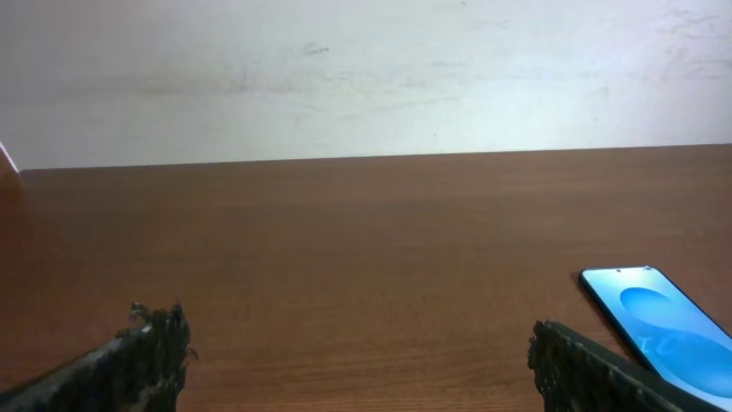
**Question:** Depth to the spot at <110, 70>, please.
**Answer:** 54.8 cm

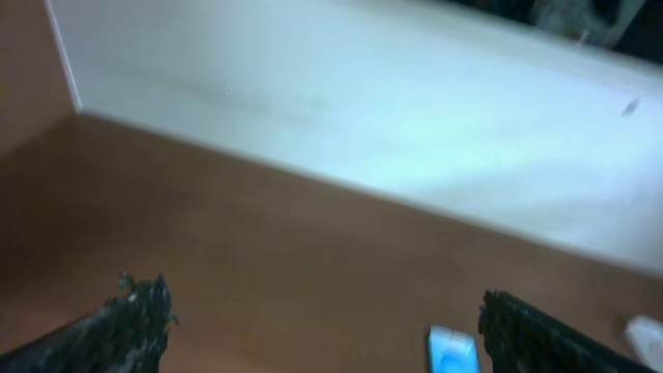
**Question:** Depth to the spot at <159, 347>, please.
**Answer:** 9.2 cm

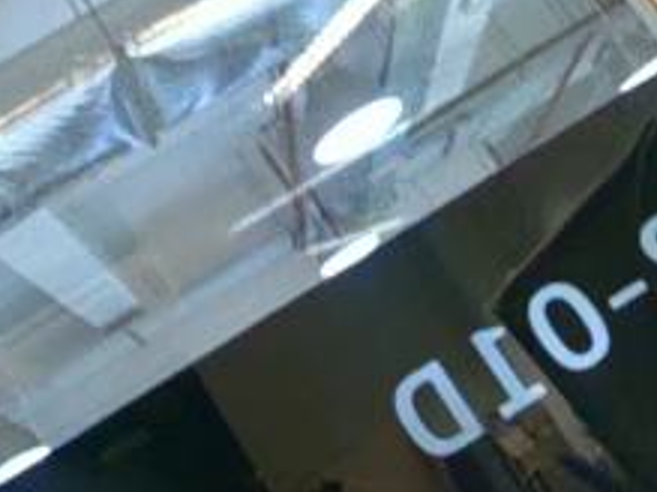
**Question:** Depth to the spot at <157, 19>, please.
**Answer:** 136.3 cm

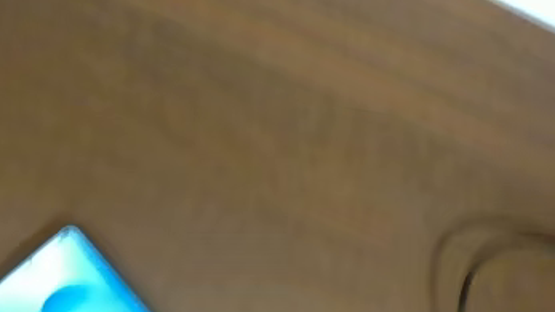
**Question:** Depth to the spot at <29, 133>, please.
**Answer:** 33.6 cm

